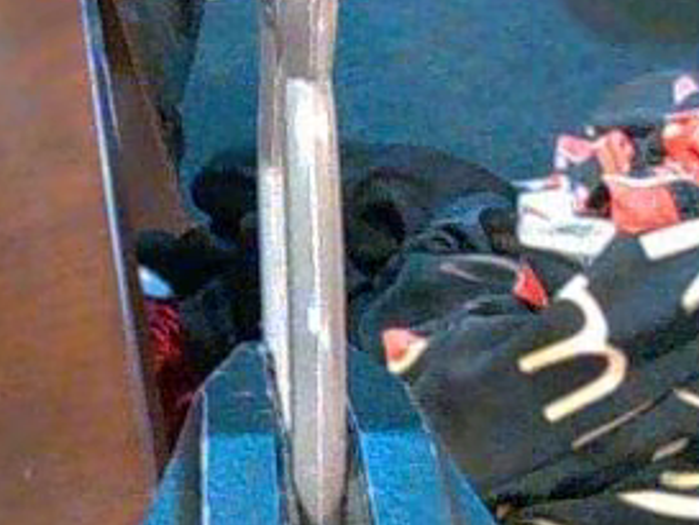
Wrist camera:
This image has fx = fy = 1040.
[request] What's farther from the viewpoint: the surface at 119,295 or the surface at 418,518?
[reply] surface at 119,295
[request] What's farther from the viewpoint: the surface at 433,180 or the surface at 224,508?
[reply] surface at 433,180
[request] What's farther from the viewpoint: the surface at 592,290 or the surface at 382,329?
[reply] surface at 382,329
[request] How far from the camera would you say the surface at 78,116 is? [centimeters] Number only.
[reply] 28.0
